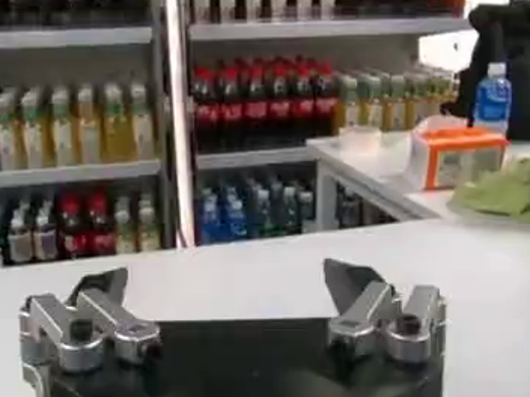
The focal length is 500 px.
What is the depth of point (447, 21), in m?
1.48
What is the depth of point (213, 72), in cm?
142.4
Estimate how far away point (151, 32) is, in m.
1.34
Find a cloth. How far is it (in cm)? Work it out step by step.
Position in the image: (527, 191)
Endpoints: (508, 162), (520, 220)
Span in pixels = √((520 - 508)² + (220 - 162)²) = 59 px
True span ≈ 9.1 cm
Depth = focal length · true span / span in pixels = 500 · 9.1 / 59 = 77.1 cm
